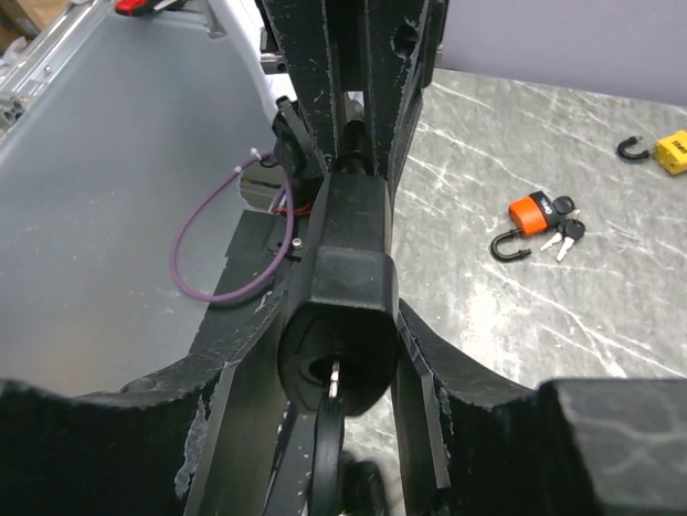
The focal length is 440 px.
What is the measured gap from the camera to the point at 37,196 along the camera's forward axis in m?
0.56

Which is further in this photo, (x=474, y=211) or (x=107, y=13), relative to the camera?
(x=107, y=13)

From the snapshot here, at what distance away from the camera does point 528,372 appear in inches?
16.71

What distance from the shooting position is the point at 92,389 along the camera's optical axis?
436 mm

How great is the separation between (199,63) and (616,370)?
0.68 meters

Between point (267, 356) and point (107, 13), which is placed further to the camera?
point (107, 13)

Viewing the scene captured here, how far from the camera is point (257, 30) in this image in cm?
39.2

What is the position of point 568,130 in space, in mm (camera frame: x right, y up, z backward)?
(298, 169, -564)

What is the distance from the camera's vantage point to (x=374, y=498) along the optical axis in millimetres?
375

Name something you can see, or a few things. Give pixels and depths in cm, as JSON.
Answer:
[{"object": "yellow padlock", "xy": [676, 153], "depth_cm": 50.8}, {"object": "orange padlock", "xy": [529, 216], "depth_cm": 48.3}, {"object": "key", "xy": [329, 428], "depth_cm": 8.6}]

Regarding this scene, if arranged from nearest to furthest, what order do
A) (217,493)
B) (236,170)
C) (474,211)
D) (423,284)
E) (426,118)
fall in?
(217,493), (423,284), (474,211), (236,170), (426,118)

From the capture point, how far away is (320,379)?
10.5 cm

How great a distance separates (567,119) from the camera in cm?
57.4

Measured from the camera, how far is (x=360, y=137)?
149 mm

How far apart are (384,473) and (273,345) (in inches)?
12.87

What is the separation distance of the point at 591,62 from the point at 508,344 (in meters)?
0.43

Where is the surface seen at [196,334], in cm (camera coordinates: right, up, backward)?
(-15.4, -8.0, -45.7)
